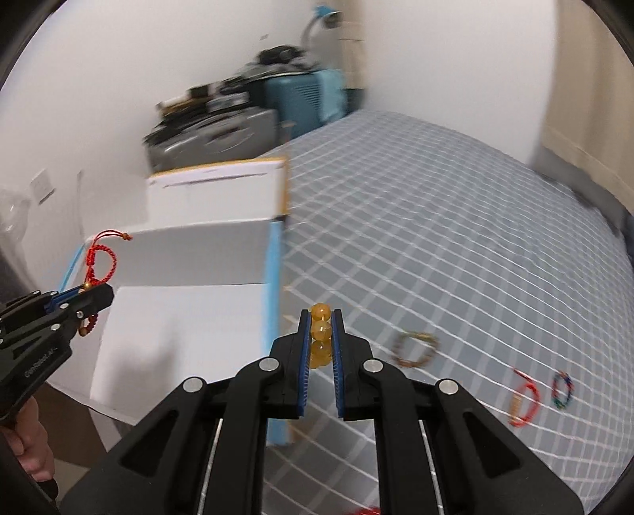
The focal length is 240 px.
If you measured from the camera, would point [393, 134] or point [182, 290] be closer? point [182, 290]
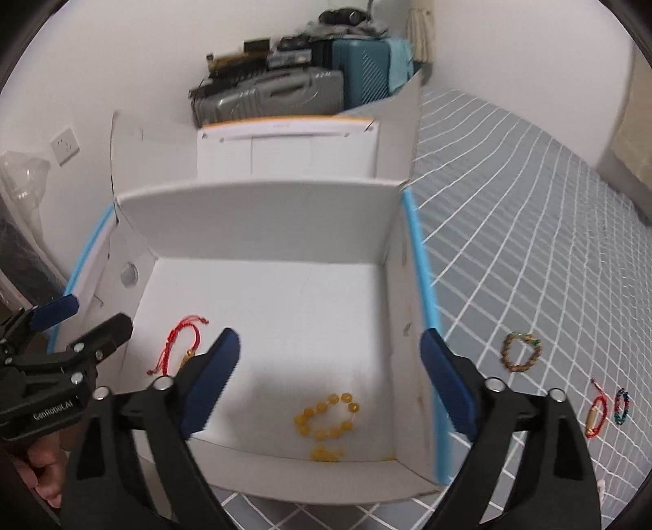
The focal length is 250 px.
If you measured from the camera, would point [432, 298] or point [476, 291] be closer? point [432, 298]
